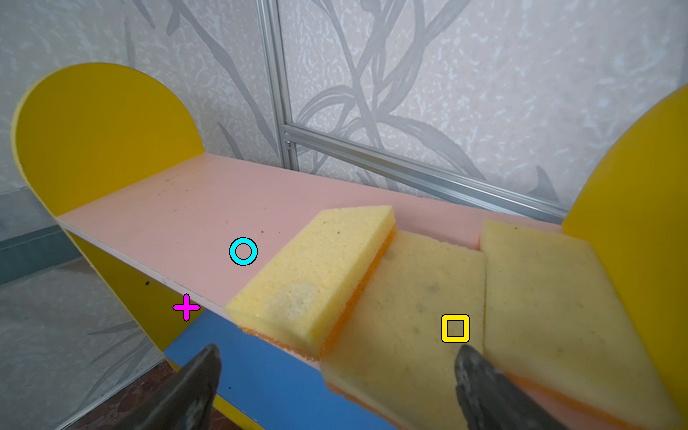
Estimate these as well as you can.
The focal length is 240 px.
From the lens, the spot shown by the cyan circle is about 21.7 cm away.
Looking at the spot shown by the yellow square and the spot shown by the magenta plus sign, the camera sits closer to the spot shown by the yellow square.
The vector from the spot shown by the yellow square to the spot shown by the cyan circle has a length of 17.3 cm.
